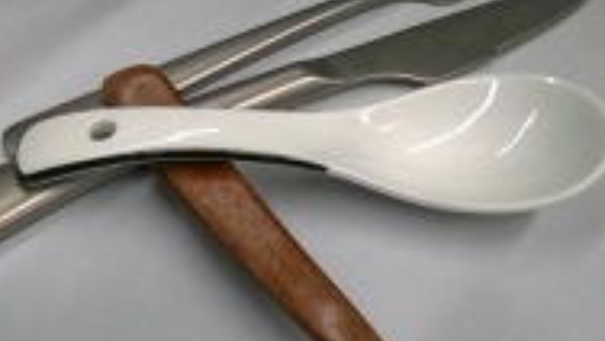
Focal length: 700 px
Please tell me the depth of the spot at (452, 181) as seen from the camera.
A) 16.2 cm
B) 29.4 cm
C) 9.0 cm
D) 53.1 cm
A
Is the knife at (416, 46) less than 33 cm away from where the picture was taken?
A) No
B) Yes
B
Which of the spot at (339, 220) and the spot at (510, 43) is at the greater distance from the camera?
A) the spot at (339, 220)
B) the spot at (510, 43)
B
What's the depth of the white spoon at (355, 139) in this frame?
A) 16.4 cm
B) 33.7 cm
A
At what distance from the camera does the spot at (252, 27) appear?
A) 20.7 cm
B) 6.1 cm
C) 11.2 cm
A
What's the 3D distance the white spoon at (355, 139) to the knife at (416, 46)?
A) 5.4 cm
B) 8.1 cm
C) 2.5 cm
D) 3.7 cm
A
